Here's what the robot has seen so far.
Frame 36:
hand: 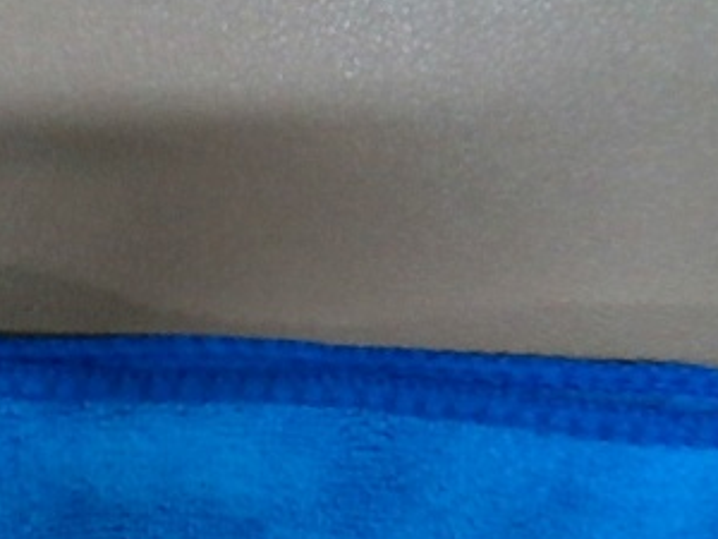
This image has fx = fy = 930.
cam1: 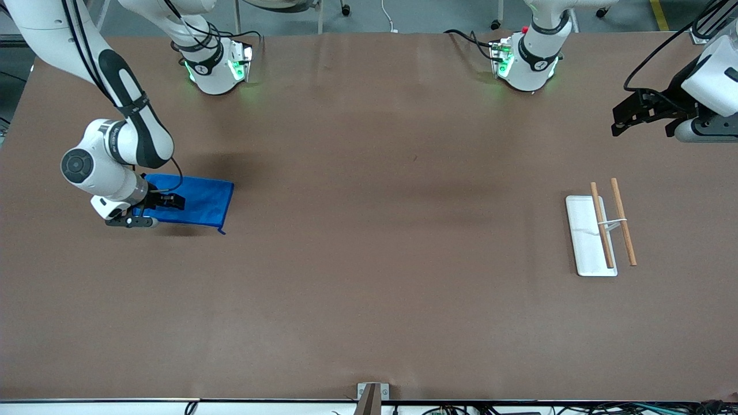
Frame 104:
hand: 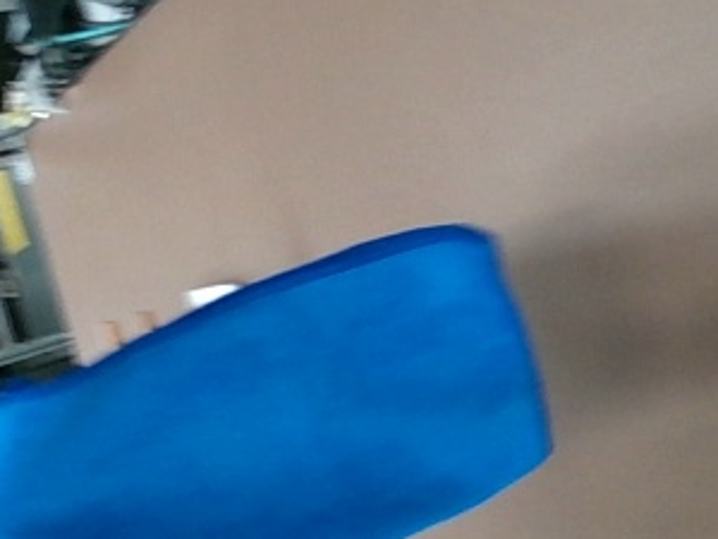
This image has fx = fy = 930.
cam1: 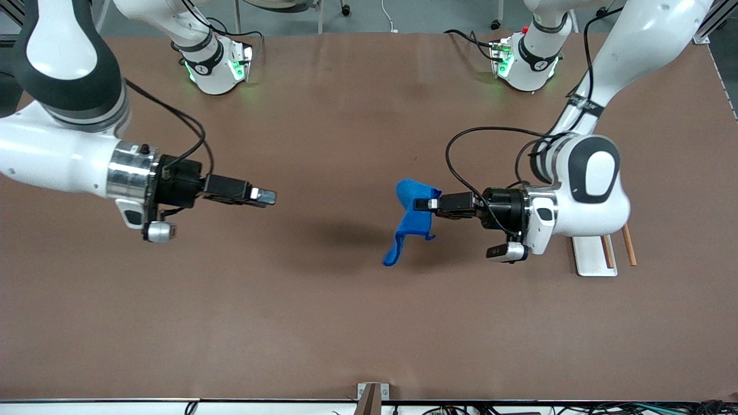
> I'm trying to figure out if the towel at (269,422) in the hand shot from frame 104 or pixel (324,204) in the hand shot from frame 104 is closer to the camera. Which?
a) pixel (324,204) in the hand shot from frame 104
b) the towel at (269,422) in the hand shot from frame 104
b
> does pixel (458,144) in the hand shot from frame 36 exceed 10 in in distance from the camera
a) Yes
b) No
b
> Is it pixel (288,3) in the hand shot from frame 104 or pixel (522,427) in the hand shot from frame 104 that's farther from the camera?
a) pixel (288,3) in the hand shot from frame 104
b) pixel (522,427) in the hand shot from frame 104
a
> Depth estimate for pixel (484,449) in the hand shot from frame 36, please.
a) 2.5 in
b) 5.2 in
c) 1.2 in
b
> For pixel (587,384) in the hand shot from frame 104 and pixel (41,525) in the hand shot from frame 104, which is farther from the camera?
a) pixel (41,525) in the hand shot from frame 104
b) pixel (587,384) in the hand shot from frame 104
b
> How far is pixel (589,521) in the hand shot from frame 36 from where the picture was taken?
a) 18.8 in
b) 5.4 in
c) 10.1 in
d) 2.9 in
b
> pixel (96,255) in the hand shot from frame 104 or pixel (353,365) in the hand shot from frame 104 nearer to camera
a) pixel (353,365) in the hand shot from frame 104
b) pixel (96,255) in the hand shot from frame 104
a
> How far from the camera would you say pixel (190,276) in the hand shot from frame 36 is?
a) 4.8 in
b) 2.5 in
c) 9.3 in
a
